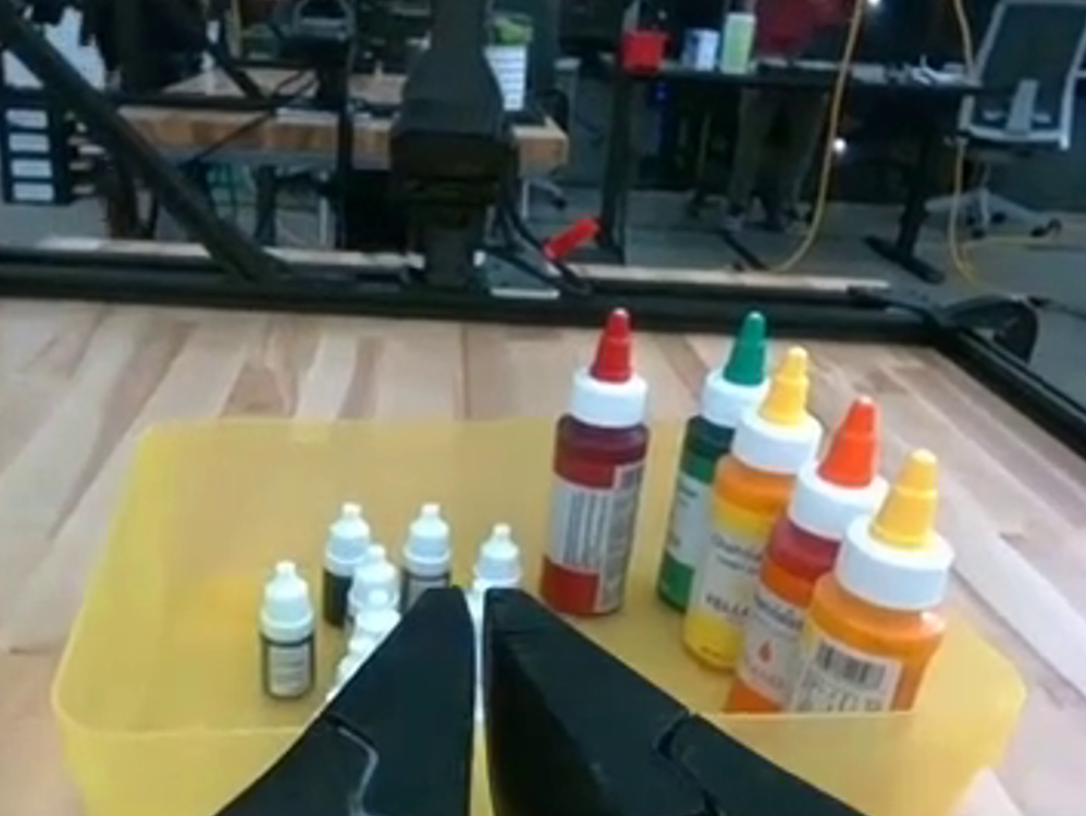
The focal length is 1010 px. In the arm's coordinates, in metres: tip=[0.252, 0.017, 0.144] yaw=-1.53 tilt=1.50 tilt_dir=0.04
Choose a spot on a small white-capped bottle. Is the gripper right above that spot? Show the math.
Small white-capped bottle: at (284, 605)
Spot straight below the gripper: below the picture
Offset right in the picture: about -0.048 m
Offset up in the picture: about 0.196 m
Picture right, in the arm's axes = (cos(yaw), sin(yaw)) = (cos(-1.53), sin(-1.53)) = (0.041, -0.999)
Picture up, in the arm's axes = (-sin(yaw), cos(yaw)) = (0.999, 0.041)
Move = offset right * picture right + offset up * picture up = -0.048 * (0.041, -0.999) + 0.196 * (0.999, 0.041) = (0.194, 0.056) m
New position = tip + move = (0.252, 0.017) + (0.194, 0.056) = (0.446, 0.073) m
Length of the move = sqrt(0.194^2 + 0.056^2) = 0.202 m
Lined up (within 0.02 m)? 0.202 >= 0.02, so no
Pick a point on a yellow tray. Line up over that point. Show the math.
Yellow tray: at (241, 481)
Spot straight below the gripper: below the picture
Offset right in the picture: about -0.072 m
Offset up in the picture: about 0.269 m
Picture right, in the arm's axes = (cos(yaw), sin(yaw)) = (cos(-1.53), sin(-1.53)) = (0.041, -0.999)
Picture up, in the arm's axes = (-sin(yaw), cos(yaw)) = (0.999, 0.041)
Move = offset right * picture right + offset up * picture up = -0.072 * (0.041, -0.999) + 0.269 * (0.999, 0.041) = (0.266, 0.083) m
New position = tip + move = (0.252, 0.017) + (0.266, 0.083) = (0.518, 0.100) m
Length of the move = sqrt(0.266^2 + 0.083^2) = 0.279 m
Already lined up (within 0.02 m)? 0.279 >= 0.02, so no
